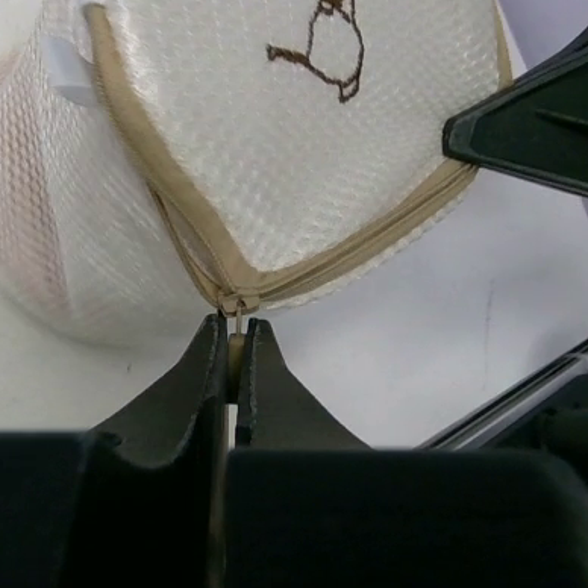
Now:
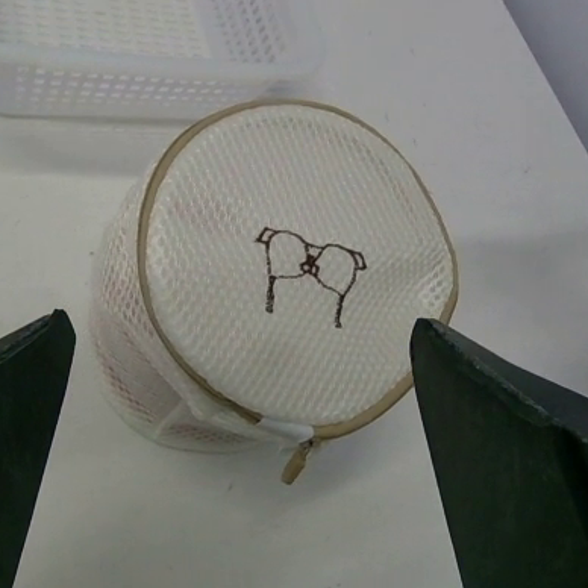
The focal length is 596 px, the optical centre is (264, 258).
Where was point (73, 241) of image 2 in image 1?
out of view
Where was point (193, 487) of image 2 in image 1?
[82, 372]
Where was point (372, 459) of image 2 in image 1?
[294, 332]
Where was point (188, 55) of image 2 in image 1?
out of view
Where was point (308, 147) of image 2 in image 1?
out of view
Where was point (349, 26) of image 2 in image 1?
out of view
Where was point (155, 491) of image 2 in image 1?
[31, 380]
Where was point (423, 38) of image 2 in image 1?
out of view
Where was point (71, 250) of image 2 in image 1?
out of view
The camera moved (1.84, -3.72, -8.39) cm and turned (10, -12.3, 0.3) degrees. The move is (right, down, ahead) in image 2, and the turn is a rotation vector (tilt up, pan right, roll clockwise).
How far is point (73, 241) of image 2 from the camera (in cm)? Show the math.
Match in image 1: out of view, so can't triangulate
Estimated depth ≈ 40.8 cm
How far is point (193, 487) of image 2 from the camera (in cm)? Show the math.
Match in image 1: (82, 372)
Lens distortion: small
Corrected for the turn = (82, 372) rotated by (-10, 12.3, -0.3) degrees = (211, 478)
Disparity in x = 211 - 193 = 18 px
Pixels from centre = 211 - 264 = -53 px
Depth = (focal length · move right - pixels from centre · move ahead) / disparity = (596 · 1.84 - (-53) · (-8.39)) / 18 = (1096.64 - 444.67) / 18 = 651.97 / 18 = 36.2 cm
